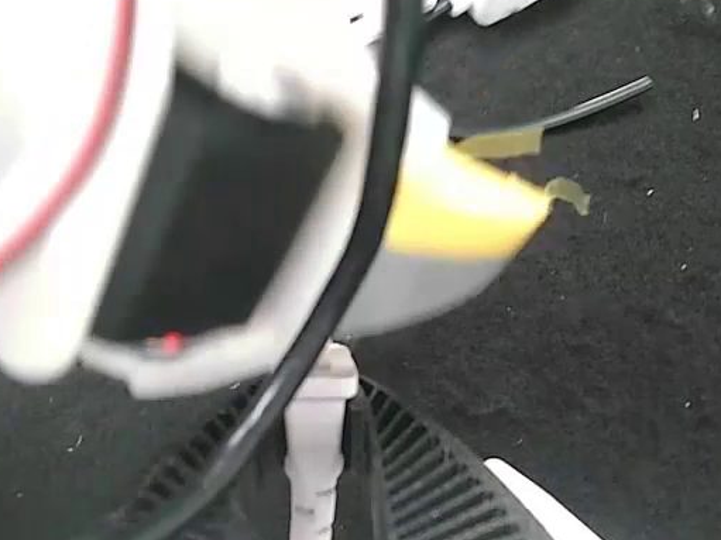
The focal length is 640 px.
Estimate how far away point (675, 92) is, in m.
0.24
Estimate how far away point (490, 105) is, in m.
0.23
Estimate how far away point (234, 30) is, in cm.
6.0
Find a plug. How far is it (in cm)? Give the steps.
Position in the image: (311, 499)
Opposite edges: (286, 448), (343, 458)
Size in pixels = sqrt((343 - 286)^2 + (458 - 448)^2) = 58 px
True size ≈ 1.1 cm
Distance from the camera = focal length * true size / size in pixels = 640 * 1.1 / 58 = 12.1 cm
